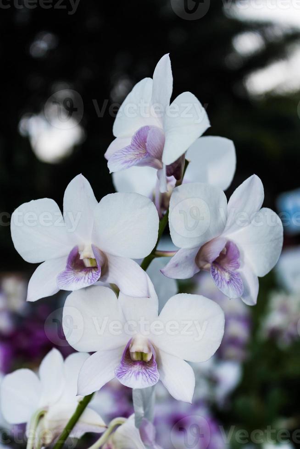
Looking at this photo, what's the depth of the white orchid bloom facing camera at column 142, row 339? approximately 30.6 cm
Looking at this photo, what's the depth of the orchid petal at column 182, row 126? approximately 28.6 cm
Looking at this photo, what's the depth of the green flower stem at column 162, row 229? approximately 31.5 cm
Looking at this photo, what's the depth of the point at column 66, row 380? approximately 33.9 cm
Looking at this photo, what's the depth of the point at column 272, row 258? approximately 31.2 cm
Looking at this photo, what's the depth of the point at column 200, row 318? approximately 29.1 cm
